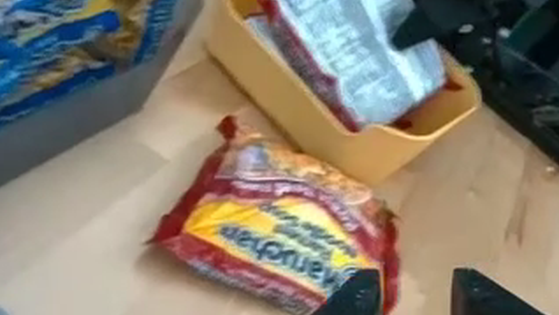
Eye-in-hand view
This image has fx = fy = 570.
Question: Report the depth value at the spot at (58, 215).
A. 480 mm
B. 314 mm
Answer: B

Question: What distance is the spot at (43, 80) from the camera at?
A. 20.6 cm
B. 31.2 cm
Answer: B

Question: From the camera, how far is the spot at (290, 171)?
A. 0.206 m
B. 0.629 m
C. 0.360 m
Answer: C

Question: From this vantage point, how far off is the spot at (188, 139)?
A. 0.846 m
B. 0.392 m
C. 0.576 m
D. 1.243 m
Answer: B

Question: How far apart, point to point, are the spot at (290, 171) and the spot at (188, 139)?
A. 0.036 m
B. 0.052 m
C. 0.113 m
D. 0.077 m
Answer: D

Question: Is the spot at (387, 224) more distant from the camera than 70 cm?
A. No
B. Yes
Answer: A

